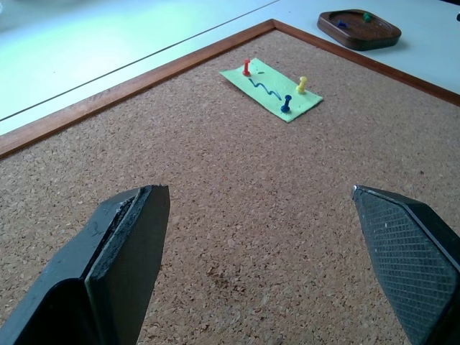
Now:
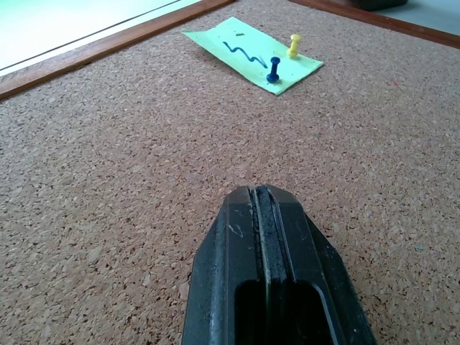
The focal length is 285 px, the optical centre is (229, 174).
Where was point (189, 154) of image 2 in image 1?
[228, 161]
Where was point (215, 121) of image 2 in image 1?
[244, 139]
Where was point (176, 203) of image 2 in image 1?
[222, 193]
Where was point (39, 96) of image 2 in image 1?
[121, 112]
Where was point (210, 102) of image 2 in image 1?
[240, 125]
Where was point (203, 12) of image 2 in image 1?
[232, 47]
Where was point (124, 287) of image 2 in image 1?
[196, 239]
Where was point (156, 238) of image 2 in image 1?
[211, 213]
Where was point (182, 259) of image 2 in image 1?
[228, 225]
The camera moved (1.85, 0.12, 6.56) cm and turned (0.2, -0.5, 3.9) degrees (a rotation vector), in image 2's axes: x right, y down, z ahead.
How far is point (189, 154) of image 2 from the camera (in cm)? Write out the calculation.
In image 1: (228, 161)
Lens distortion: small
With the camera's turn undone = (228, 161) rotated by (-0.2, 0.5, -3.9) degrees = (230, 162)
Parallax in x = 230 - 189 = 41 px
Pixels from centre = 230 - 229 = 1 px
Depth = (focal length · move right - pixels from centre · move ahead) / parallax = (285 · 1.85 - 1 · 6.56) / 41 = (527.25 - 6.56) / 41 = 520.69 / 41 = 12.7 cm
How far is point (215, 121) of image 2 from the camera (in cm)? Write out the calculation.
In image 1: (244, 139)
Lens distortion: small
With the camera's turn undone = (244, 139) rotated by (-0.2, 0.5, -3.9) degrees = (244, 139)
Parallax in x = 244 - 215 = 29 px
Pixels from centre = 244 - 229 = 15 px
Depth = (focal length · move right - pixels from centre · move ahead) / parallax = (285 · 1.85 - 15 · 6.56) / 29 = (527.25 - 98.4) / 29 = 428.85 / 29 = 14.8 cm
